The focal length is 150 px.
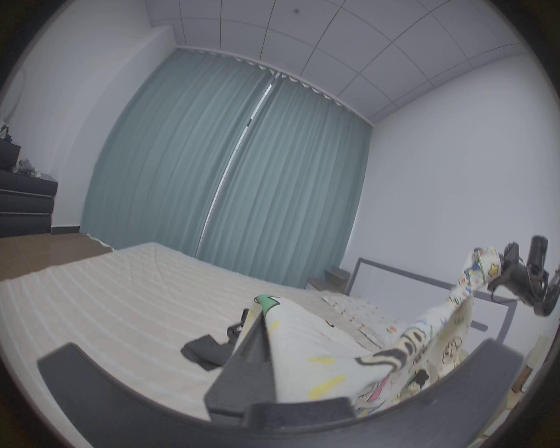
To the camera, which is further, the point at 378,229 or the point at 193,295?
the point at 378,229

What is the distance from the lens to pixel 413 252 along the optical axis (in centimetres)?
98.5

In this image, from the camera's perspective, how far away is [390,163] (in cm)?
147.5

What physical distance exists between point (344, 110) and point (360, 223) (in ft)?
5.53

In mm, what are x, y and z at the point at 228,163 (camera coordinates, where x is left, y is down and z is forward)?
(519, -625, 1441)

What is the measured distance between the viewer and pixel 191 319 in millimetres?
477

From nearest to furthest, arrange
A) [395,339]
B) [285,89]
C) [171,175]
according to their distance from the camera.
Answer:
[395,339]
[171,175]
[285,89]

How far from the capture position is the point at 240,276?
118.3cm

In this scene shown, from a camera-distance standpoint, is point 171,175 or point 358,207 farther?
point 358,207

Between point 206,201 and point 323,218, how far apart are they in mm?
1288

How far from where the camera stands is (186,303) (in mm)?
563

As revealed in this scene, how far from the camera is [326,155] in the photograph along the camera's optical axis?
1721 mm

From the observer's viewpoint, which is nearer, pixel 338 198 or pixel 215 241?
pixel 215 241

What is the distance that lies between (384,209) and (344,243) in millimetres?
640

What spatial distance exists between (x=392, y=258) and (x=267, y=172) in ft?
4.87

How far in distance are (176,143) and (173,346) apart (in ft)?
5.71

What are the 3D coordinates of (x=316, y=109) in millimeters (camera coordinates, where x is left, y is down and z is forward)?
(-495, -1534, 1686)

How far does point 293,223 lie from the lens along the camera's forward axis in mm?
1620

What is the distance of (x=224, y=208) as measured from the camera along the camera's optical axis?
1.43 meters

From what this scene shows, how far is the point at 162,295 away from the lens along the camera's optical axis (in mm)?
524

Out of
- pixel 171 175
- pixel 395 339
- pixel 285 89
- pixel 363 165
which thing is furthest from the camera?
pixel 363 165

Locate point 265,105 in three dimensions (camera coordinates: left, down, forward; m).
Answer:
(0.162, -1.410, 1.506)

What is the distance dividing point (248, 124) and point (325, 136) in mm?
964
